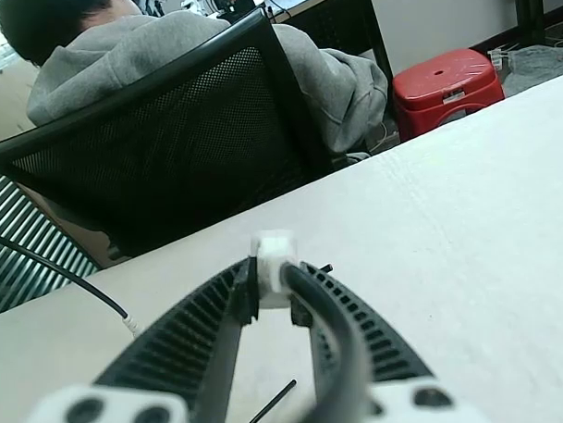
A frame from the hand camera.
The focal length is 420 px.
Q1. Which is further off, the small white plug at x=272, y=267 or the red stool at x=446, y=81?
A1. red stool

Q2. So how far away from us is the spot at x=535, y=234 in this picture? (Unit: mm)
A2. 308

Q3. Could you estimate how much farther the spot at x=348, y=6 is from the camera than the spot at x=17, y=417? (Unit: mm)
A3. 768

Q4. The spot at x=107, y=131 — depth? (Unit: mm)
A4. 511

Q5. Estimate the distance from the camera to the spot at x=149, y=179. (Unit: mm)
A5. 576

Q6. How far into the scene is the spot at x=69, y=141, counting from the camera? (Unit: mm)
A6. 509

Q7. Guess how far the spot at x=301, y=341 is from the lens. (Unit: mm)
A7. 324

